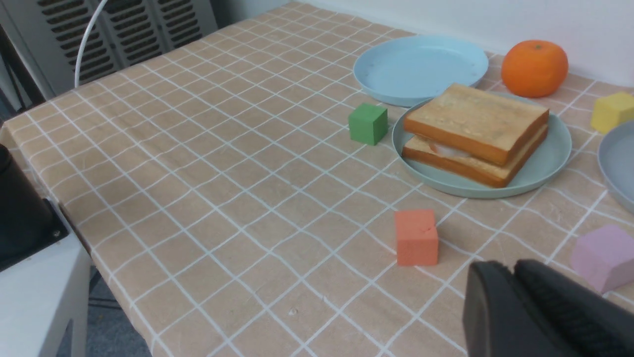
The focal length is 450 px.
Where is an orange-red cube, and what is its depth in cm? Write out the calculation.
Pixel: (417, 234)
Edges: (415, 210), (418, 265)
Apparent size = sqrt((418 - 415)**2 + (265 - 210)**2) = 55 px
Physical size ~ 4.8 cm
Depth = focal length * physical size / apparent size = 450 * 4.8 / 55 = 39.3 cm
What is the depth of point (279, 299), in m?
0.39
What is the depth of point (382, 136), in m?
0.55
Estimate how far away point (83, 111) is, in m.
0.70
